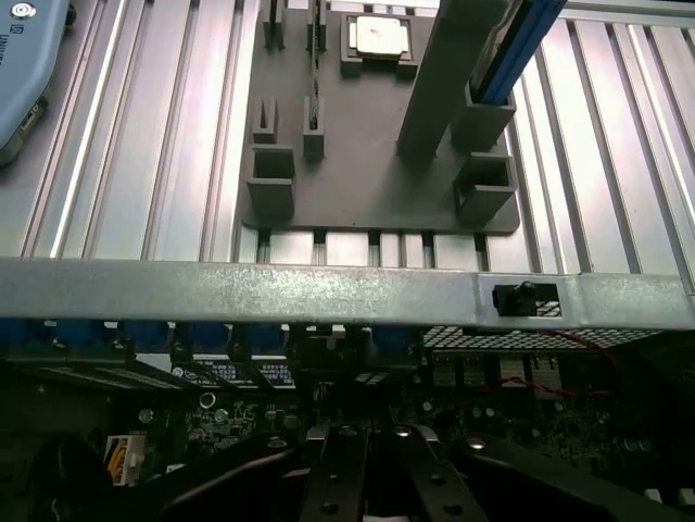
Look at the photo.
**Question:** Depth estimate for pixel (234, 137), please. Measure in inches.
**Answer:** Approx. 13.3 in.

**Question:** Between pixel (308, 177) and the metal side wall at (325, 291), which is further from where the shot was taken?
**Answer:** Pixel (308, 177).

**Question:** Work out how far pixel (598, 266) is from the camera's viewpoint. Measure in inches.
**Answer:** Approx. 12.6 in.

